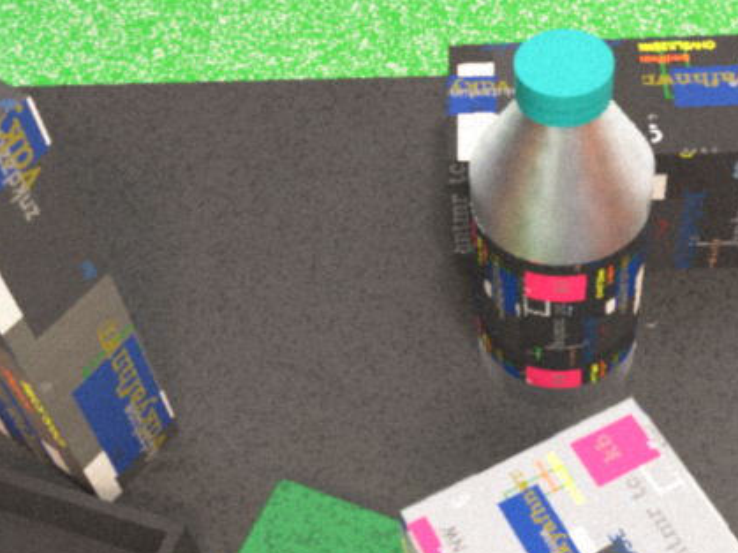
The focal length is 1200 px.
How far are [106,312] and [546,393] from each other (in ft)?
0.537

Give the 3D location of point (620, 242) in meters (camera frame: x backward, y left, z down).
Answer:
(-0.386, -0.082, -0.011)

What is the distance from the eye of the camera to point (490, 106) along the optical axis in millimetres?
460

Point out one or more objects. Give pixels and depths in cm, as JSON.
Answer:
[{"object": "bottle", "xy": [560, 226], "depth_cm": 37.4}, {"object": "box", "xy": [4, 266], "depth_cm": 35.2}]

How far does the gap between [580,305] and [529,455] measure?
14.5 cm

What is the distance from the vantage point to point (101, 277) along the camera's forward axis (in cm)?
38.9

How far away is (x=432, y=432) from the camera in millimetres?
457

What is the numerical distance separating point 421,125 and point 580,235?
19.5 cm

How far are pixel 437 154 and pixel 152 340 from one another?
153mm

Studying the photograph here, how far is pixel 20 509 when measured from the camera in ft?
1.461

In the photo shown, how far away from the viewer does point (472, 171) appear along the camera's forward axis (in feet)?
1.292

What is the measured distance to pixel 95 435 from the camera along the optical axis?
0.426m

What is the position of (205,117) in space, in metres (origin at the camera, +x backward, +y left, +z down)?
(-0.576, 0.078, -0.076)

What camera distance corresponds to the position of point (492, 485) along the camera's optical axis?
26.4 cm

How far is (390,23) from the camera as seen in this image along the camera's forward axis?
1.724 meters
